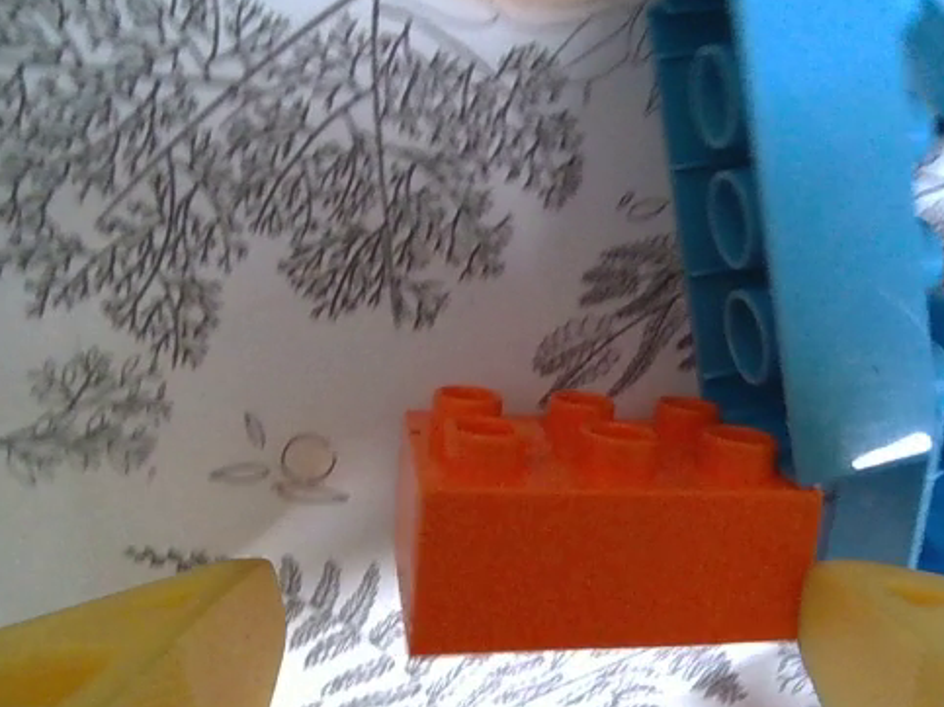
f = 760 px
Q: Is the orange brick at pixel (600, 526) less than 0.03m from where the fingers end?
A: Yes
